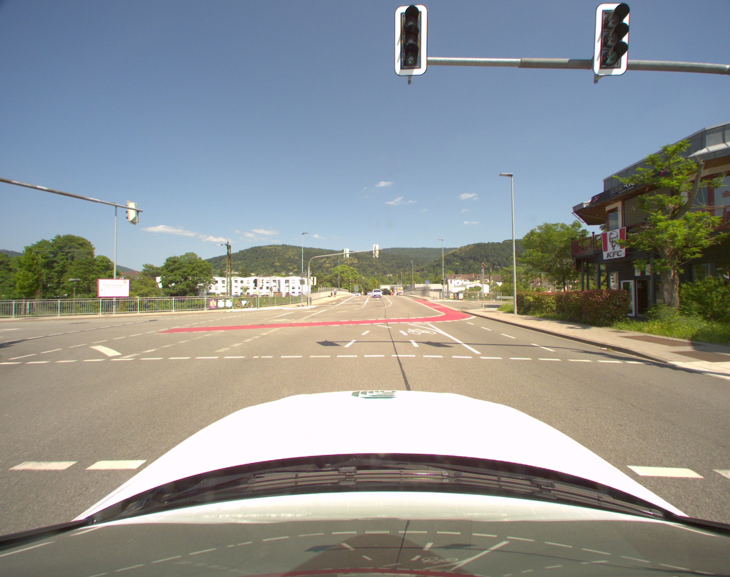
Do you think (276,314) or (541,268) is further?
(541,268)

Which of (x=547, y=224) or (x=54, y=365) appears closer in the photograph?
(x=54, y=365)

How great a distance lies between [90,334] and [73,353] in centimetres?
500

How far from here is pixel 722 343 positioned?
7598 mm

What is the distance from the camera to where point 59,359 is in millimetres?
6787

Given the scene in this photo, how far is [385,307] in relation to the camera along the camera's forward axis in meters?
24.6

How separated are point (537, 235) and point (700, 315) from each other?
49.8ft

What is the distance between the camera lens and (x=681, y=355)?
21.6ft

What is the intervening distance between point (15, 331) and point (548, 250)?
37901 millimetres

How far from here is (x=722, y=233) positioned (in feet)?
36.9

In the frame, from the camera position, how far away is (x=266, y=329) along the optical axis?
11.4 metres

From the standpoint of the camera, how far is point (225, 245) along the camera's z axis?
34.8 metres

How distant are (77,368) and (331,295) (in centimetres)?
4412

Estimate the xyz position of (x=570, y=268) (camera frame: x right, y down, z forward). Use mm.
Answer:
(17949, -1656, 24500)

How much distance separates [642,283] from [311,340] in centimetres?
2182

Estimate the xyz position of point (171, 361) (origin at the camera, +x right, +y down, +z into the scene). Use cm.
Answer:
(-459, 169, 632)

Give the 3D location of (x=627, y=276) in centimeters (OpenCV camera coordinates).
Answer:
(1550, -63, 1642)

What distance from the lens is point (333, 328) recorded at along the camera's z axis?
1138 centimetres

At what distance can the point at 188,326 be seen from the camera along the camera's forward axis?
43.5ft

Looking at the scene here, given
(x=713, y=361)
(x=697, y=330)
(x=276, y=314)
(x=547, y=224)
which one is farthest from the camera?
(x=547, y=224)

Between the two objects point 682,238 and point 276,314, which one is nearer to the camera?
point 682,238

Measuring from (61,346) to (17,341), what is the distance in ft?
11.0

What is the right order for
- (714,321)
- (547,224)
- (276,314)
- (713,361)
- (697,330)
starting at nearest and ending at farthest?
(713,361) < (697,330) < (714,321) < (276,314) < (547,224)
